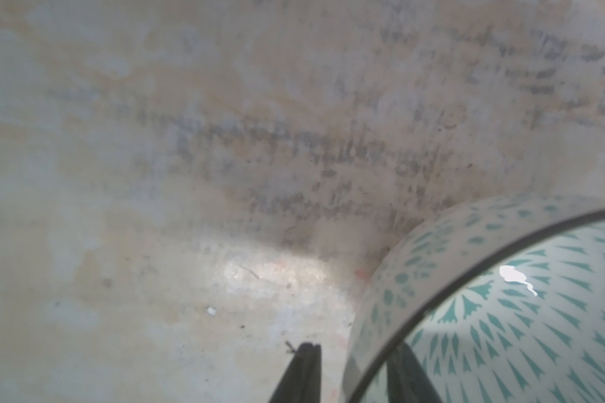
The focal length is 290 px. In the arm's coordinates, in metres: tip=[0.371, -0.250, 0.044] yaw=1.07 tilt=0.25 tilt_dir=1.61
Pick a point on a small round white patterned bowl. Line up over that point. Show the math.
Small round white patterned bowl: at (560, 307)
Where the gripper would land: (329, 290)
Gap right in the picture ≈ 0.086 m
Gap up in the picture ≈ -0.002 m
Picture right, in the arm's axes = (cos(yaw), sin(yaw)) = (cos(1.07), sin(1.07)) = (0.480, 0.877)
Picture up, in the arm's axes = (-sin(yaw), cos(yaw)) = (-0.877, 0.480)
Move = gap right × picture right + gap up × picture up = 0.086 × (0.480, 0.877) + (-0.002) × (-0.877, 0.480) = (0.043, 0.074) m
New position = tip + move = (0.371, -0.250) + (0.043, 0.074) = (0.414, -0.176) m
Distance to move = √(0.043² + 0.074²) = 0.086 m
Already lined up (within 0.02 m)? 0.086 ≥ 0.02, so no
